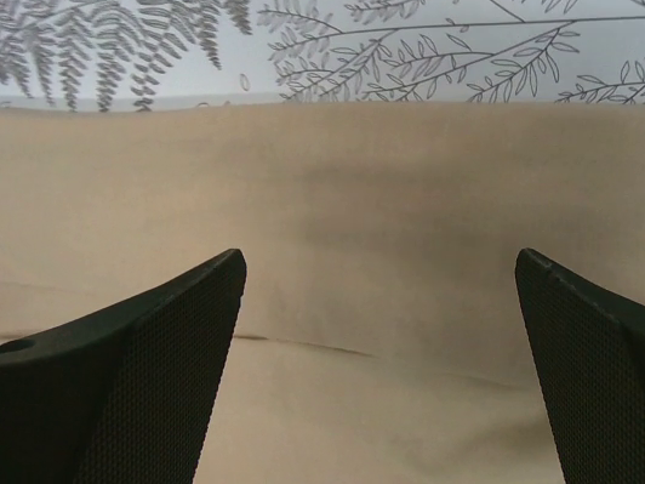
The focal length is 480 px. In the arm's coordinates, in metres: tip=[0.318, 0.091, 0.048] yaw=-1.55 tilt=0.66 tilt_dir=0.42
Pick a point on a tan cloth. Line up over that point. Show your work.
Tan cloth: pixel (378, 220)
Going straight down, the gripper lands at: (407, 223)
Error right in the picture ≈ -0.011 m
Error up in the picture ≈ 0.000 m
Picture right, in the arm's axes = (cos(yaw), sin(yaw)) = (cos(-1.55), sin(-1.55)) = (0.021, -1.000)
Picture up, in the arm's axes = (-sin(yaw), cos(yaw)) = (1.000, 0.021)
Move = error right × picture right + error up × picture up = -0.011 × (0.021, -1.000) + 0.000 × (1.000, 0.021) = (0.000, 0.011) m
Goal = tip + move = (0.318, 0.091) + (0.000, 0.011) = (0.318, 0.102) m
Distance to move = √(0.000² + 0.011²) = 0.011 m
Lined up before the move (within 0.02 m)? 0.011 < 0.02, so yes
